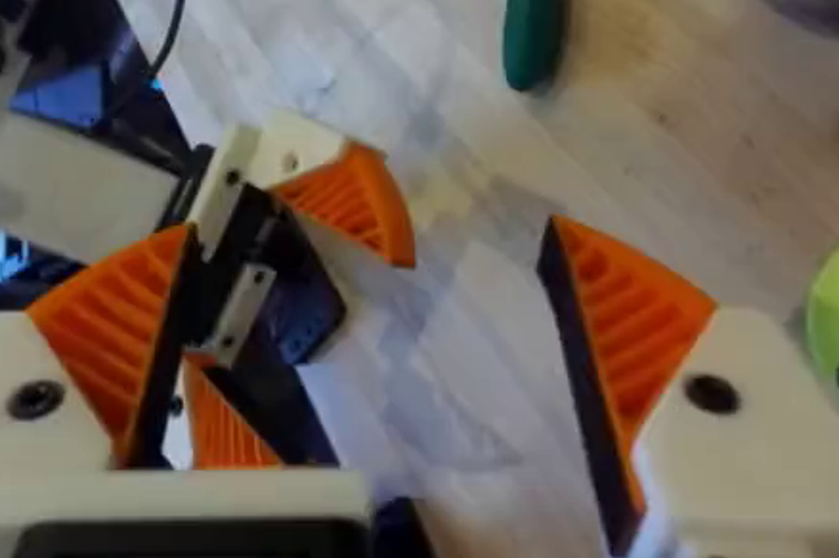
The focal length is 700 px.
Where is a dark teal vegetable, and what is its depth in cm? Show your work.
Location: (534, 14)
Edge pixels: (503, 14), (567, 21)
Size in pixels = √((567 − 503)² + (21 − 14)²) = 64 px
Real size ≈ 3.9 cm
Depth = focal length × real size ÷ size in pixels = 700 × 3.9 ÷ 64 = 42.7 cm
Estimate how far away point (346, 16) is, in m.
0.571
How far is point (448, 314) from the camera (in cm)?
46.0
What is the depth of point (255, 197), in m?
0.353
